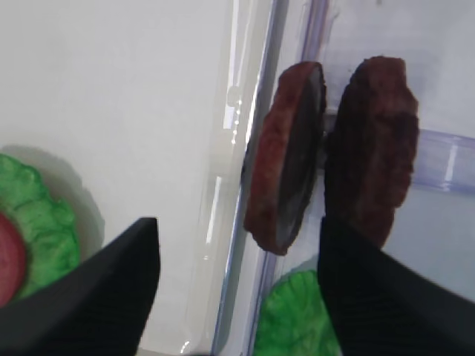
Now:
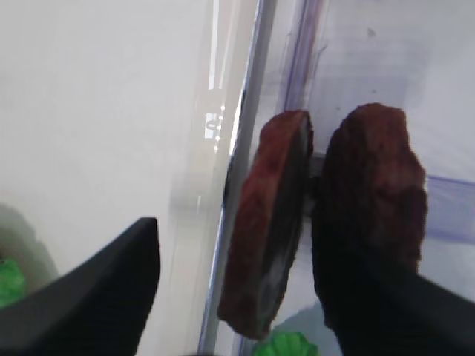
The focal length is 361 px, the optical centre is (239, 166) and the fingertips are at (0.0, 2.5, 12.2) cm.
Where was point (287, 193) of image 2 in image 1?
[302, 129]
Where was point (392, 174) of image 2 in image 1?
[389, 102]
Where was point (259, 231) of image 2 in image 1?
[277, 152]
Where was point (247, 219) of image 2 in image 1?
[267, 143]
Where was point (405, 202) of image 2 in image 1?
[399, 125]
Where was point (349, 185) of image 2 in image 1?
[356, 126]
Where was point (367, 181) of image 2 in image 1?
[369, 115]
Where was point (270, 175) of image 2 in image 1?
[287, 107]
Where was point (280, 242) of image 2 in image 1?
[295, 172]
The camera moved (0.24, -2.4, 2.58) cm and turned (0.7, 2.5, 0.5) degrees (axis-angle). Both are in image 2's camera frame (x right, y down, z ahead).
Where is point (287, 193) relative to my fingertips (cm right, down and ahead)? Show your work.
In image 1: (302, 129)
Lens distortion: small
Without the rotation = (302, 129) rotated by (-0.7, -2.5, -0.5) degrees = (286, 133)
Disparity in y = 133 − 193 = -60 px
Pixels from centre = 133 − 166 = -33 px
Depth = (focal length × move down − pixels from centre × move ahead) / disparity = (361 × (-2.4) − (-33) × 2.58) / (-60) = (-866.4 − (-85.14)) / (-60) = -781.26 / (-60) = 13.0 cm
Right of the camera = (x − centre x) × depth / focal length = (287 − 239) × 13.0 / 361 = 1.7 cm
Down from the camera = (y − centre y) × depth / focal length = (193 − 166) × 13.0 / 361 = 1.0 cm
Offset = (right, down, depth) − fingertips = (1.7, 1.0, 13.0) − (0.0, 2.5, 12.2) = (1.7, -1.5, 0.8) cm
Between the fingers? maybe
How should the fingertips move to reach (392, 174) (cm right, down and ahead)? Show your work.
In image 1: (389, 102)
Lens distortion: small
Without the rotation = (389, 102) rotated by (-0.7, -2.5, -0.5) degrees = (370, 106)
Disparity in y = 106 − 174 = -68 px
Pixels from centre = 106 − 166 = -60 px
Depth = (focal length × move down − pixels from centre × move ahead) / disparity = (361 × (-2.4) − (-60) × 2.58) / (-68) = (-866.4 − (-154.8)) / (-68) = -711.6 / (-68) = 10.5 cm
Right of the camera = (x − centre x) × depth / focal length = (392 − 239) × 10.5 / 361 = 4.5 cm
Down from the camera = (y − centre y) × depth / focal length = (174 − 166) × 10.5 / 361 = 0.2 cm
Offset = (right, down, depth) − fingertips = (4.5, 0.2, 10.5) − (0.0, 2.5, 12.2) = (4.5, -2.3, -1.7) cm
Between the fingers? no
